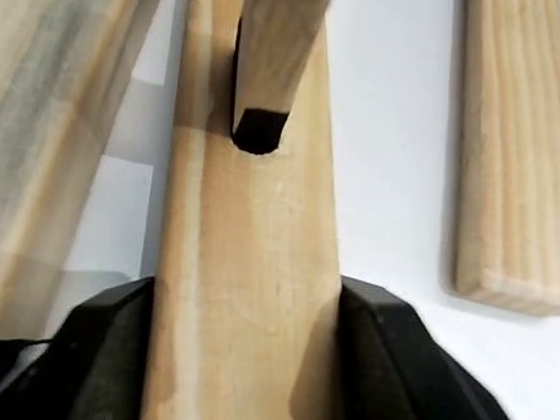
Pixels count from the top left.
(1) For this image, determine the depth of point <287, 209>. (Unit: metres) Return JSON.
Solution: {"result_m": 0.094}
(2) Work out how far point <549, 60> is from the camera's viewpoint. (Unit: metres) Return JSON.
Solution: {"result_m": 0.149}
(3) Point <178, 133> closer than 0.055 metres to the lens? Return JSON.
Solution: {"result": false}
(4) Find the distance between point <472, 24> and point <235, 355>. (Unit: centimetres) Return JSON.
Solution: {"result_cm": 15.5}
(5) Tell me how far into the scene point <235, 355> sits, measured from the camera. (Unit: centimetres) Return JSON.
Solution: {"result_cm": 7.6}
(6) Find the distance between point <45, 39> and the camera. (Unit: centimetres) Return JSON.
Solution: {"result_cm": 11.1}
